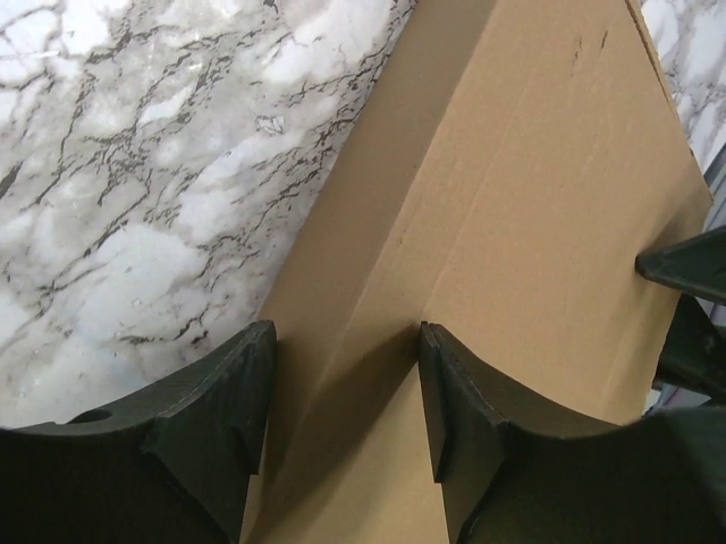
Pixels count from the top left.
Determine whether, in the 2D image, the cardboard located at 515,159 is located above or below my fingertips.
In the 2D image, the cardboard located at 515,159 is above the fingertips.
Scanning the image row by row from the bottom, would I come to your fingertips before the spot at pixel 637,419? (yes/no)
No.
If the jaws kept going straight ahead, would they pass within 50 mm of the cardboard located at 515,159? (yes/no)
no
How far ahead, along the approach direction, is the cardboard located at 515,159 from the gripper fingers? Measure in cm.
The fingertips would draw level with the cardboard located at 515,159 after a forward move of 5.8 cm.
